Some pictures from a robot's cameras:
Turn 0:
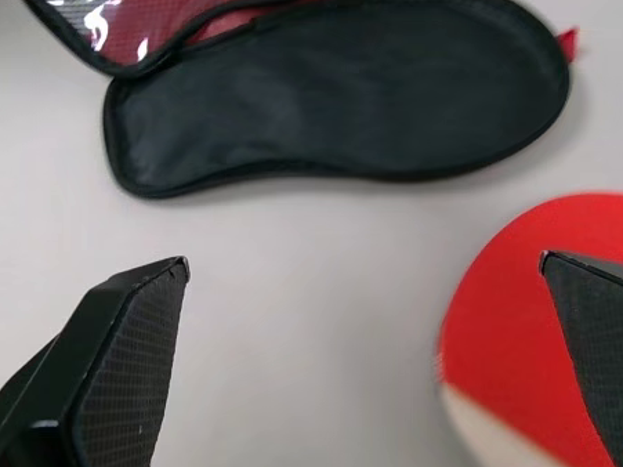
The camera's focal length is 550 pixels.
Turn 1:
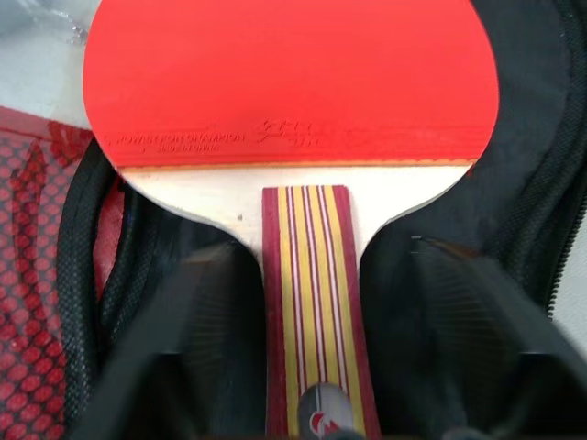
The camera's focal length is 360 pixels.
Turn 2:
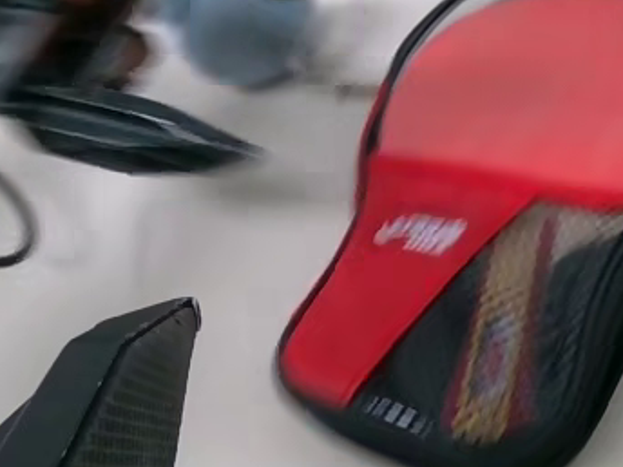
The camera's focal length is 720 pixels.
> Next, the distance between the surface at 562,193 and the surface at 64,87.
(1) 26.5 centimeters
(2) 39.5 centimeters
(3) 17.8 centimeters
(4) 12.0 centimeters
3
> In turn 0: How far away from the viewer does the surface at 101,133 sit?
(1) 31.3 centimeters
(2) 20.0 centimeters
1
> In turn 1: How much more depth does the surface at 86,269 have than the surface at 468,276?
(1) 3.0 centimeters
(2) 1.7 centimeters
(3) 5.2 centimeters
1
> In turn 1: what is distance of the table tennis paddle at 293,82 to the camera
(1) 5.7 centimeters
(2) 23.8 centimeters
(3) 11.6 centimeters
3
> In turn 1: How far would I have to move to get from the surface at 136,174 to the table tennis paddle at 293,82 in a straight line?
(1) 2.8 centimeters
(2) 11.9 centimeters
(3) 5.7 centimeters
3
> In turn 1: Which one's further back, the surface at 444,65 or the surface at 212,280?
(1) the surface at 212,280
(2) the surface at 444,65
2
